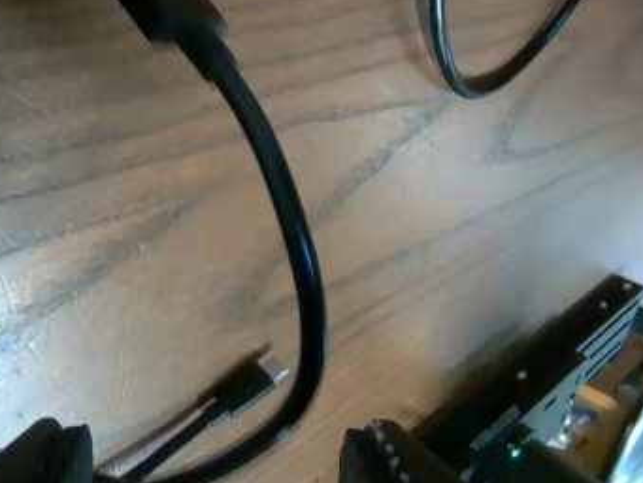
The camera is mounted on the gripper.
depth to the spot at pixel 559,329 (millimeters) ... 449
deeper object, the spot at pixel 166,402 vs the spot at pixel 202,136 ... spot at pixel 166,402
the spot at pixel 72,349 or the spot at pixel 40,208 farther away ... spot at pixel 72,349
